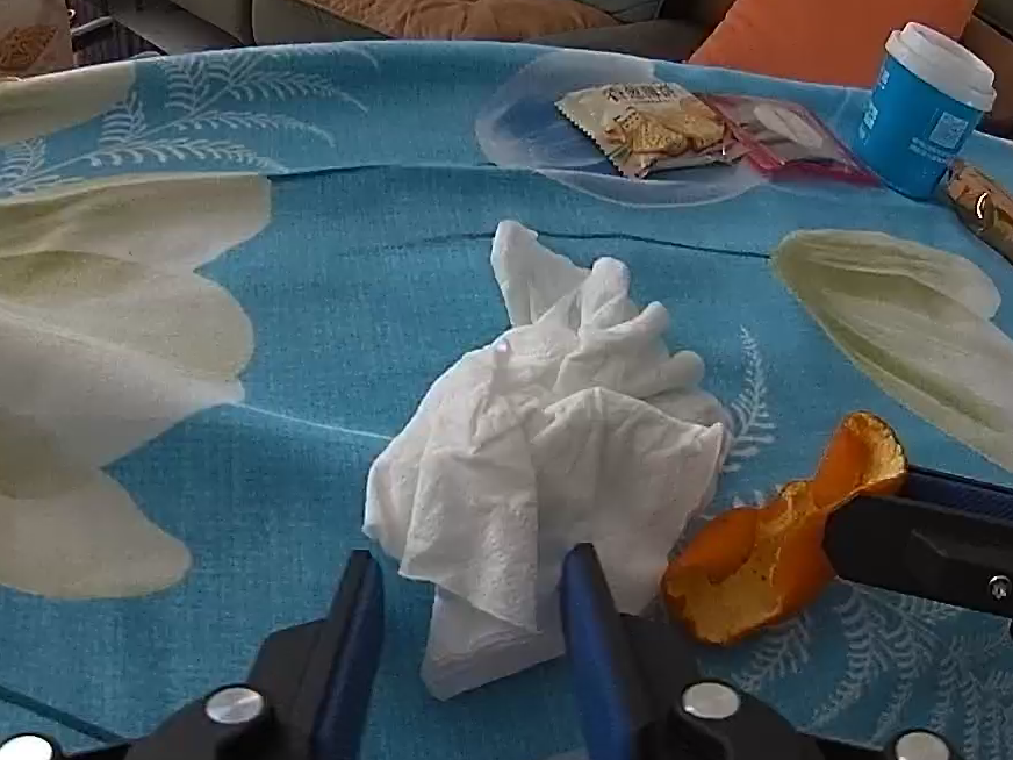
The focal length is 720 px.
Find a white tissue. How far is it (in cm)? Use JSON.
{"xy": [568, 430], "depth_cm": 13.2}
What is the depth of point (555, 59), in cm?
27.5
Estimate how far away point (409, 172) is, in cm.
22.0
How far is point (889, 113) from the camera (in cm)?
27.7
